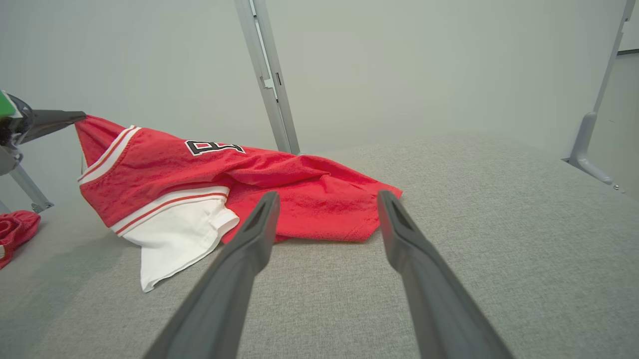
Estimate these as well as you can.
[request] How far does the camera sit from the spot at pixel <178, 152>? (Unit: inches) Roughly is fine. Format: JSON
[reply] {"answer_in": 13}
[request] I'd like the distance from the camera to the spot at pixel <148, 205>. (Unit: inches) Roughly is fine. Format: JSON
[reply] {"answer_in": 13}
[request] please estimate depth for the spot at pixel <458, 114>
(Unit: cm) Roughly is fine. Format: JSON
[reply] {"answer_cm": 77}
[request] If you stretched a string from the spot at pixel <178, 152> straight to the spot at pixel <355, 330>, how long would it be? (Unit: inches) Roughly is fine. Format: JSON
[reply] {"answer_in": 11}
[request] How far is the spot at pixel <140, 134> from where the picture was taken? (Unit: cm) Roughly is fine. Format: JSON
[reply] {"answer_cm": 32}
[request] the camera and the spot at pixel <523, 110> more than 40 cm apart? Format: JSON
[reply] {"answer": true}
